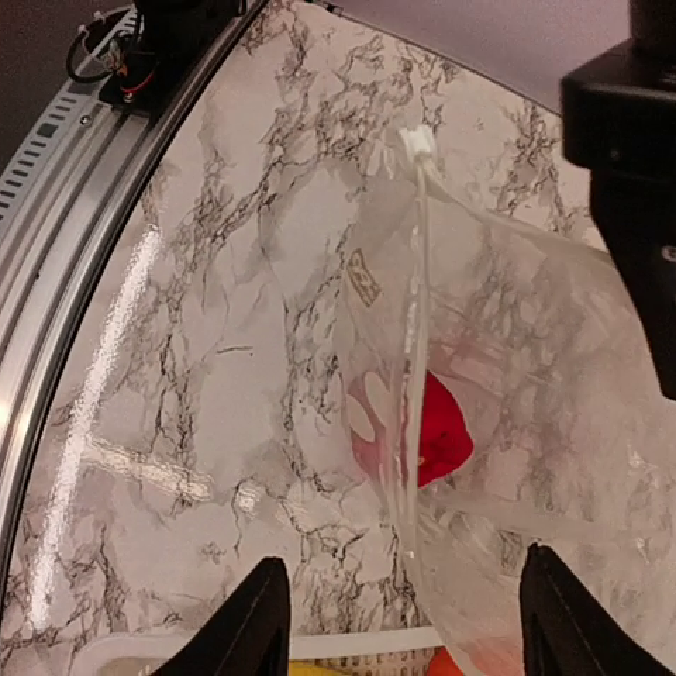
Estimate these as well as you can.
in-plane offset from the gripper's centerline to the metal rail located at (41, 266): left 27.9 cm, up 0.0 cm
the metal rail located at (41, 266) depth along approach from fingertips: 24.2 cm
